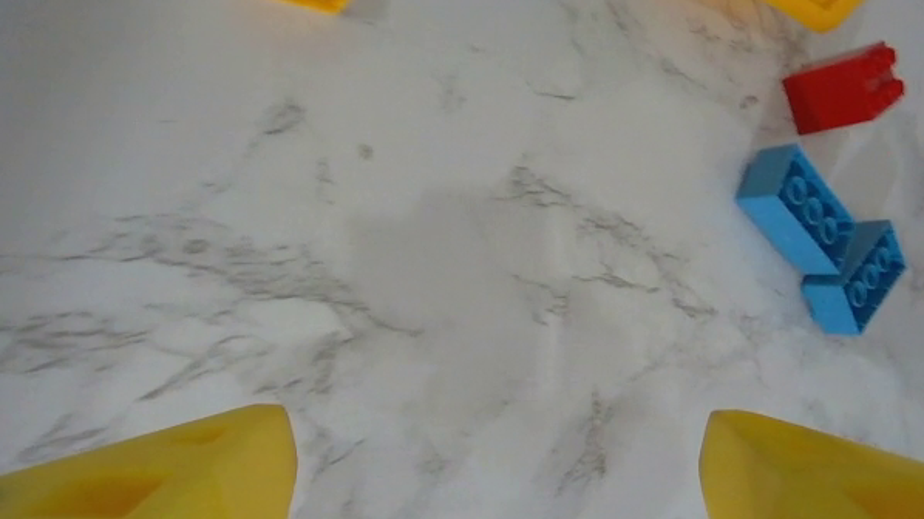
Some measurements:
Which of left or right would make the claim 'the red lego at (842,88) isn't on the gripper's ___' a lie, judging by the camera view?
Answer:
right
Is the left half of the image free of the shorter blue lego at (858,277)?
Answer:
yes
